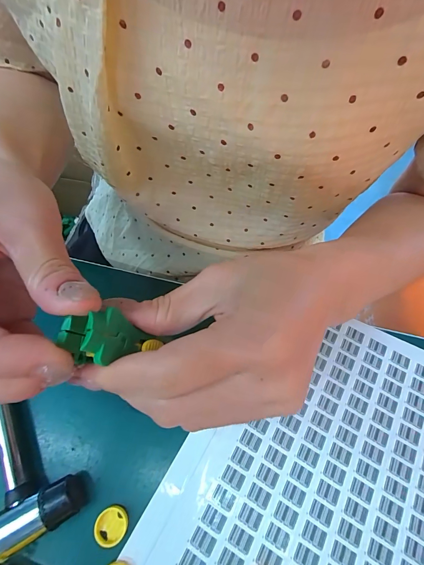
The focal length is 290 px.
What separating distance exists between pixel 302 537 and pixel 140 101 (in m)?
0.281

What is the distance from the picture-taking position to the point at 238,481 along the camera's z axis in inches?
7.79

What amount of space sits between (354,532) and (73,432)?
20.2 centimetres

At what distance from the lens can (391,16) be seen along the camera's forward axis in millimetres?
111

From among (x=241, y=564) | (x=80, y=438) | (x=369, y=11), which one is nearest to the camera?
(x=369, y=11)

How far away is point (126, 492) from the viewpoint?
194 mm

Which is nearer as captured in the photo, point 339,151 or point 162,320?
point 162,320

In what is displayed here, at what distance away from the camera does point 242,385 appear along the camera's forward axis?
110 mm

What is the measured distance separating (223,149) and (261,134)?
0.026m

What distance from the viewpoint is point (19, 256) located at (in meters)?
0.121

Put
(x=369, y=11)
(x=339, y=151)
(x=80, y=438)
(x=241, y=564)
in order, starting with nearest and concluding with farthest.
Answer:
(x=369, y=11) < (x=339, y=151) < (x=241, y=564) < (x=80, y=438)

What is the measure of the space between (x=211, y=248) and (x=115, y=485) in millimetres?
207

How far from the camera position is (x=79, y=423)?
0.212m

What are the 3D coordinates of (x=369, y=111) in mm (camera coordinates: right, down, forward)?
(76, -82, 138)

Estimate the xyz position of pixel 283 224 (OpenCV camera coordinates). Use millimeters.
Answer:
(60, -49, 241)

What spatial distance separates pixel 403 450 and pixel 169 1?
302 millimetres

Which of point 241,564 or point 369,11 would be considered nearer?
point 369,11

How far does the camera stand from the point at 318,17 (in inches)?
4.48

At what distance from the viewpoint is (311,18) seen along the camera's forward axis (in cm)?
11.4

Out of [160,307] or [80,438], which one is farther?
[80,438]

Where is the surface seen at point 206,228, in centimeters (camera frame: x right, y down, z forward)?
(-0.5, -4.9, 26.4)

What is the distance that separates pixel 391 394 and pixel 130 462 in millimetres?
205

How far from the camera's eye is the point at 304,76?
0.424ft
